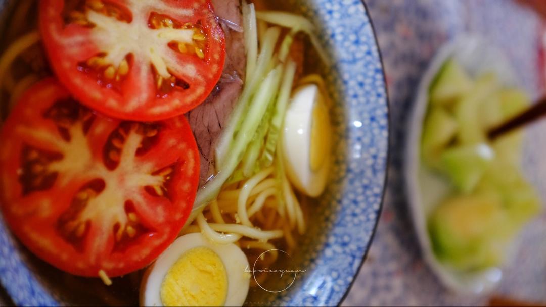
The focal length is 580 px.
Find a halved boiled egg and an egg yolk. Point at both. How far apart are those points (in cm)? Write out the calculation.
Halved boiled egg: pixel (307, 141), depth: about 26.7 cm
Egg yolk: pixel (319, 136), depth: about 27.6 cm
Difference across the image: about 0.7 cm
Depth difference = 27.6 - 26.7 = 0.9 cm
Straight-line distance = sqrt(difference across the image^2 + depth difference^2) = sqrt(0.7^2 + 0.9^2) = 1.1 cm
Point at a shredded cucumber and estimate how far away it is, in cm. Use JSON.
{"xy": [241, 137], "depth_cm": 24.3}
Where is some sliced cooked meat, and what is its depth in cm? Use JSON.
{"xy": [212, 123], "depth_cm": 23.3}
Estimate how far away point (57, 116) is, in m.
0.208
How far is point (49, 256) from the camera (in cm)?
21.3
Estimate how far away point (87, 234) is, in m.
0.213
